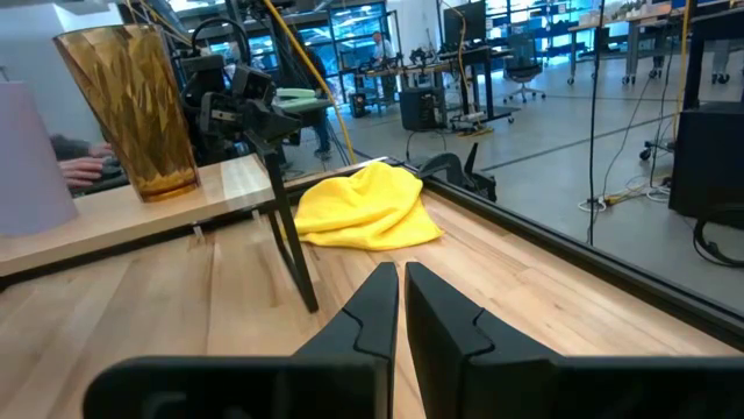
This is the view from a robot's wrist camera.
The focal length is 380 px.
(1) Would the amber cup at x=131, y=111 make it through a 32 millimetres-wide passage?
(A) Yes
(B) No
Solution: B
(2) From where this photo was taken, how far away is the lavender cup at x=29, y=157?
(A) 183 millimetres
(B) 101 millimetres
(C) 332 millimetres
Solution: C
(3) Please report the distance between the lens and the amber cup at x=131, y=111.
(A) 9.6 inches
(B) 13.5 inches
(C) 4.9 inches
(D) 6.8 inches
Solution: B
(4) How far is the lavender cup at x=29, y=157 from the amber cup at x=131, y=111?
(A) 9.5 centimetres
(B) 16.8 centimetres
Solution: A
